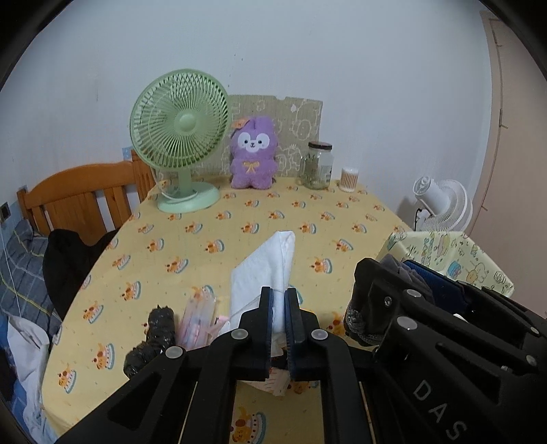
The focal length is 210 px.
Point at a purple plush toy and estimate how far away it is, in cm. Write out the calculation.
Location: (253, 157)
Opposite edges: (230, 153), (276, 153)
Apparent size = 276 − 230 = 46 px
Actual size ≈ 13.1 cm
Depth = focal length × actual size ÷ apparent size = 210 × 13.1 ÷ 46 = 59.8 cm
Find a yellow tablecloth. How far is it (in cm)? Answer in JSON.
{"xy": [212, 239], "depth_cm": 37.7}
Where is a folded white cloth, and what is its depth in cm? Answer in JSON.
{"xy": [267, 269], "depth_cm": 14.3}
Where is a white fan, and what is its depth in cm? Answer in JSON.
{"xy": [441, 204], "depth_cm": 61.6}
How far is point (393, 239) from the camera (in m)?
0.227
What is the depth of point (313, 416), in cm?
14.4
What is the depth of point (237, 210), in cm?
47.8
